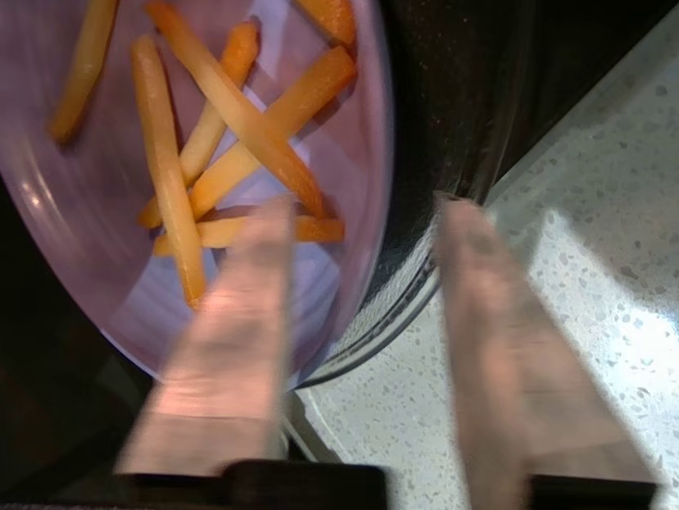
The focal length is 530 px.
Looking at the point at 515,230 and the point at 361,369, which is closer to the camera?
the point at 515,230

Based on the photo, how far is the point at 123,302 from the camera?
0.647 feet

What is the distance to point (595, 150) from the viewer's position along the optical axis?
0.162m

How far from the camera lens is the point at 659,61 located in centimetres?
14.6

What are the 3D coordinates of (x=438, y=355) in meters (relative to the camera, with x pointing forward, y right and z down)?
(0.223, 0.041, 0.042)

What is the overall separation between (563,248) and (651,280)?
1.08 inches

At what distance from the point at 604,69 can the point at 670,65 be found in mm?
16

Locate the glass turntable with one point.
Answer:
(445,109)

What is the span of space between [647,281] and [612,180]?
3.5 centimetres

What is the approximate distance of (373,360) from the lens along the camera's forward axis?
0.250 metres

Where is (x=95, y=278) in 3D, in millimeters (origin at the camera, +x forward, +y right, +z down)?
(197, -94, 9)

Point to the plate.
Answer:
(36, 151)

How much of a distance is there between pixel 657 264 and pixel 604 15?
0.078 m

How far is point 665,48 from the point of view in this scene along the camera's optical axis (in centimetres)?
14.5

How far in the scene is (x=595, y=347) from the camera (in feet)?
0.602

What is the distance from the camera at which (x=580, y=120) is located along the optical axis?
0.525ft

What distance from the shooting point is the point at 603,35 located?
0.142m
